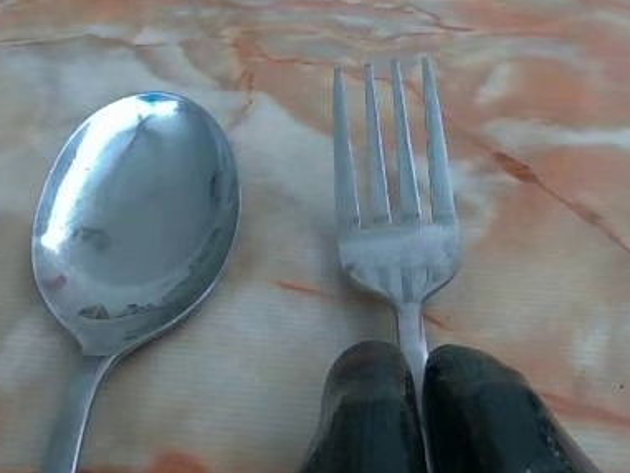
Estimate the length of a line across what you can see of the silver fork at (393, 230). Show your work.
Physical span ≈ 2.4 cm
Opposite edges: (337, 235), (458, 225)
Span in the image = sqrt((458 - 337)^2 + (235 - 225)^2) = 121 px
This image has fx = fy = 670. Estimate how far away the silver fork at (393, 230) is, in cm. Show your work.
Distance = focal length * physical span / span in the image = 670 * 2.4 / 121 = 13.3 cm
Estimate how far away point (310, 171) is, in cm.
14.4
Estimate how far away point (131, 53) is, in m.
0.180
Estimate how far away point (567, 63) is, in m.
0.172
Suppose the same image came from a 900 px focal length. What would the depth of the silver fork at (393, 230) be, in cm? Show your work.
Distance = focal length * physical span / span in the image = 900 * 2.4 / 121 = 17.9 cm
